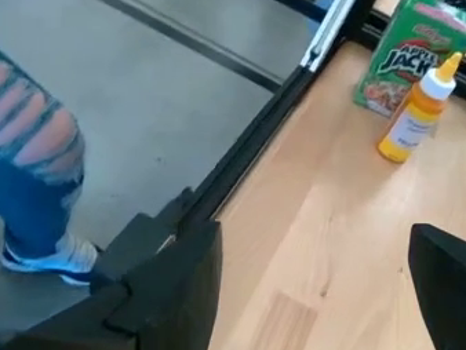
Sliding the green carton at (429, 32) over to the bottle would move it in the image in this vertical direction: down.
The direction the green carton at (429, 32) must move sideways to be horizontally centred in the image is left.
